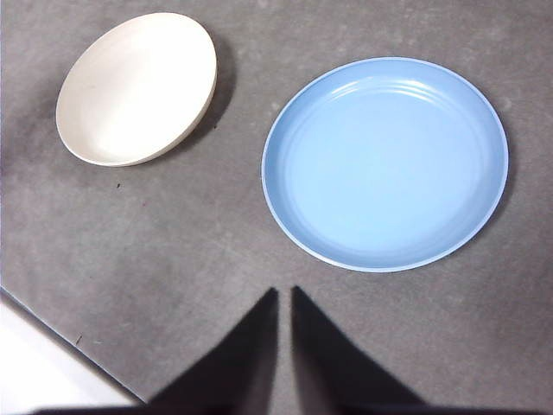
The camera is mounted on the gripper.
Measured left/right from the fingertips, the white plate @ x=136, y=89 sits 17cm to the left.
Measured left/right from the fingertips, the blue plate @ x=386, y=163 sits 9cm to the right.
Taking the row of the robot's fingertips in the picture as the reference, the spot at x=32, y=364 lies below it.
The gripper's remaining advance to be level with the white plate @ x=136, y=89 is 38cm.
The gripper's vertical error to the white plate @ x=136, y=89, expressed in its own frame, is 3cm up.
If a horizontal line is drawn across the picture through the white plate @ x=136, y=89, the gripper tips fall below it.
